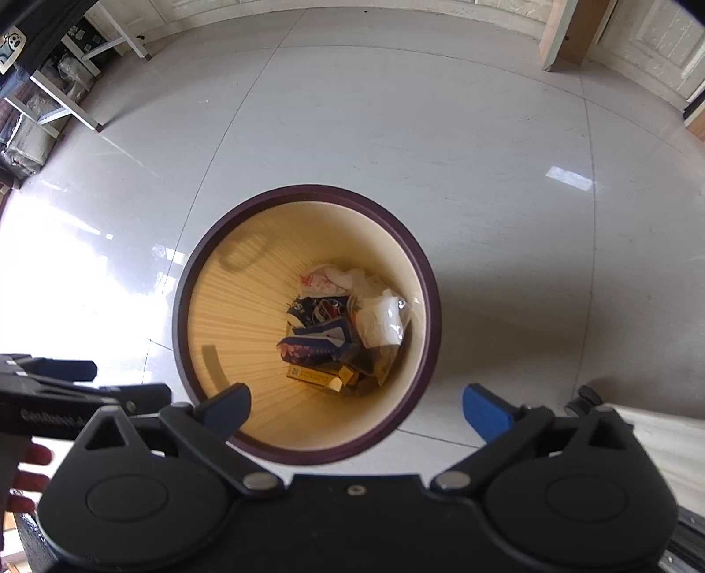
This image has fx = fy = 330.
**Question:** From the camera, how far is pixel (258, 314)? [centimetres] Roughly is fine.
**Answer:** Approximately 42 centimetres.

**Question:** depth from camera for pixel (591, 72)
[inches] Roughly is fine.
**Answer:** Approximately 21 inches.

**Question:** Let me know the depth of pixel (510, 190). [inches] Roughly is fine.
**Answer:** Approximately 20 inches.

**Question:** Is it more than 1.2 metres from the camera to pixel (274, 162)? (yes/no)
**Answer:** No.

